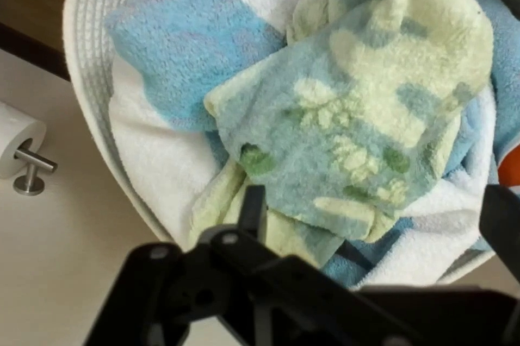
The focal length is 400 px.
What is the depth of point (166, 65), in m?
0.24
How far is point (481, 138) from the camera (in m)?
0.33
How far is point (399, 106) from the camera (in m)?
0.23
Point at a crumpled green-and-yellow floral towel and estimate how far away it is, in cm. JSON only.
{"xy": [327, 113], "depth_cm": 22.4}
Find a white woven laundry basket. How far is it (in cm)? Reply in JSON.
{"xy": [80, 70], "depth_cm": 32.1}
